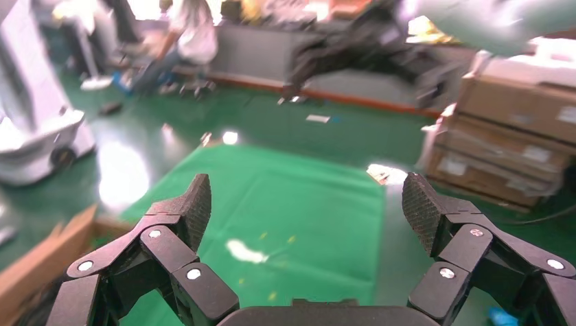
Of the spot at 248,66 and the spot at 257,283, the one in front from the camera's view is the spot at 257,283.
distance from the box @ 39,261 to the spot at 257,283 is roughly 400 millimeters
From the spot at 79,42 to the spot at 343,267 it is 2382 millimeters.
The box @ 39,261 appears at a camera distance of 540 millimeters.
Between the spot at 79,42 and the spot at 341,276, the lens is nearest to the spot at 341,276.
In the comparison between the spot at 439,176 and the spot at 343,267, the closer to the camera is the spot at 343,267.
